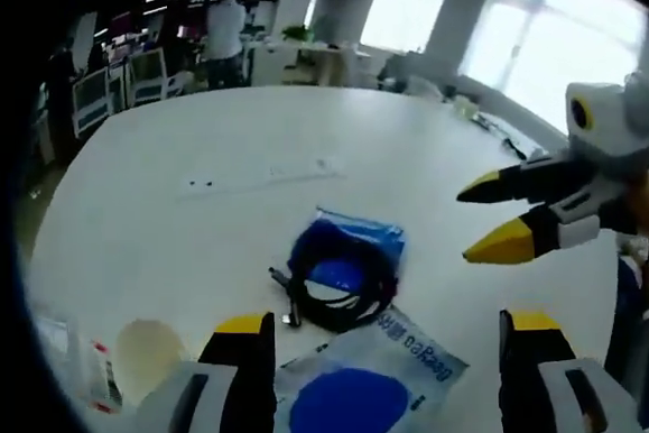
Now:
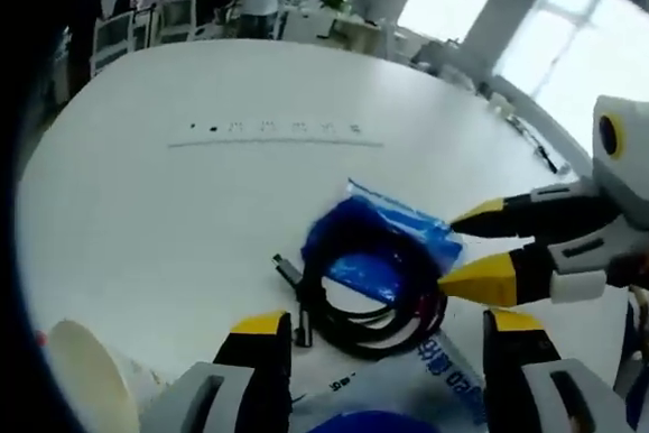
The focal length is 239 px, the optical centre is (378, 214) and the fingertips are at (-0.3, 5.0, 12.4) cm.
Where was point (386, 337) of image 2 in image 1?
[354, 315]
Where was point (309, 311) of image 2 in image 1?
[297, 302]
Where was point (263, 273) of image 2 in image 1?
[261, 281]
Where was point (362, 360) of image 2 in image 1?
[336, 332]
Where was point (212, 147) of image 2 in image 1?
[206, 197]
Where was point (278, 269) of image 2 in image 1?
[273, 277]
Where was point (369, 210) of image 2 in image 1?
[333, 228]
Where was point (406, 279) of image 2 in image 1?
[366, 273]
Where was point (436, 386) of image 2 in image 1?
[396, 348]
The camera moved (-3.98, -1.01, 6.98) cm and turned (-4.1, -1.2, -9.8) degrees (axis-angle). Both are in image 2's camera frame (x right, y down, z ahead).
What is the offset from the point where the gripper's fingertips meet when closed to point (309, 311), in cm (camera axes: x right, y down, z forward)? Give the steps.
Same point in image 1: (297, 302)
Lens distortion: small
With the camera's turn undone = (297, 302) rotated by (4.1, 1.2, 9.8) degrees = (292, 268)
Disparity in y = 268 - 311 = -43 px
Pixels from centre = 268 - 214 = 54 px
Depth = (focal length · move down - pixels from centre · move ahead) / disparity = (239 · (-1.01) - 54 · 6.98) / (-43) = (-241.39 - 376.92) / (-43) = -618.31 / (-43) = 14.4 cm
Right of the camera ≈ -4.5 cm
Down from the camera ≈ 6.4 cm
Offset = (right, down, depth) - fingertips = (-4.5, 6.4, 14.4) - (-0.3, 5.0, 12.4) = (-4.2, 1.4, 2.0) cm
Is that point where the fingertips would close? no
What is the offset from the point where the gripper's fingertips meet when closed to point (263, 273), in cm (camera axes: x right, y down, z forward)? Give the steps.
Same point in image 1: (261, 281)
Lens distortion: significant, but it mostly cancels in the depth
With the camera's turn undone = (261, 281) rotated by (4.1, 1.2, 9.8) degrees = (261, 243)
Disparity in y = 243 - 273 = -30 px
Pixels from centre = 243 - 214 = 29 px
Depth = (focal length · move down - pixels from centre · move ahead) / disparity = (239 · (-1.01) - 29 · 6.98) / (-30) = (-241.39 - 202.42) / (-30) = -443.81 / (-30) = 14.8 cm
Right of the camera ≈ -7.9 cm
Down from the camera ≈ 4.1 cm
Offset = (right, down, depth) - fingertips = (-7.9, 4.1, 14.8) - (-0.3, 5.0, 12.4) = (-7.6, -0.9, 2.4) cm
Is that point where the fingertips would close? no
